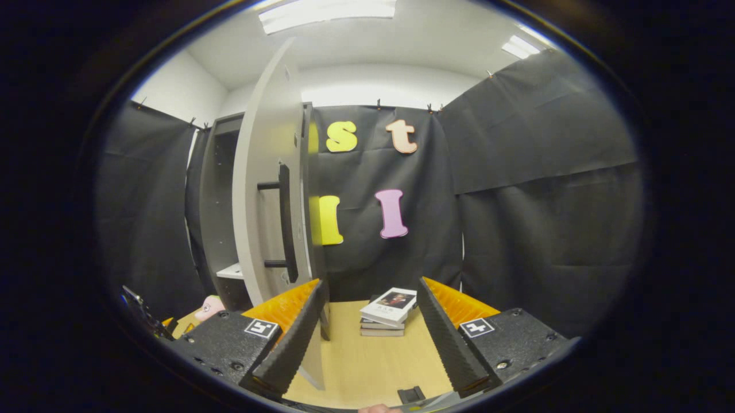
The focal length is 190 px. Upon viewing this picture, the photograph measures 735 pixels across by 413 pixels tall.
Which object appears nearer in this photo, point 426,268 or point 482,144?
point 482,144

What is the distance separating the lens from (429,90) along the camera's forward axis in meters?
1.141

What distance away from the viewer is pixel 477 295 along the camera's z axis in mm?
846

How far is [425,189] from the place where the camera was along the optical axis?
3.386ft

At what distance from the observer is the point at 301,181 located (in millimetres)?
486

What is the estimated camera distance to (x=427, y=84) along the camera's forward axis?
1.151m

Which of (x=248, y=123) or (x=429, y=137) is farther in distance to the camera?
(x=429, y=137)

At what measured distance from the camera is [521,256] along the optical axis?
600 millimetres

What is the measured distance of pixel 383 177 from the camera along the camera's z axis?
3.391 ft

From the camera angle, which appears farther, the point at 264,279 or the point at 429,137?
the point at 429,137

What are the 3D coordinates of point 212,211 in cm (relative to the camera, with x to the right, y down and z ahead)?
(-51.4, 0.3, 43.8)

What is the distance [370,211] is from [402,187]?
0.239m

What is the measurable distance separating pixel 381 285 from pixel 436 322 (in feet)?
3.257

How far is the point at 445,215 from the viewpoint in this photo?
1.012 m

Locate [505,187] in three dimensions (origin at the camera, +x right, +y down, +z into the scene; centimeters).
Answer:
(62.6, -12.3, 67.6)

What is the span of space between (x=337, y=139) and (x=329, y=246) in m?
0.713

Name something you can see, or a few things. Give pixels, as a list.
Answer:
- handle (284, 223)

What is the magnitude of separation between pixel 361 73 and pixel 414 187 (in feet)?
4.090
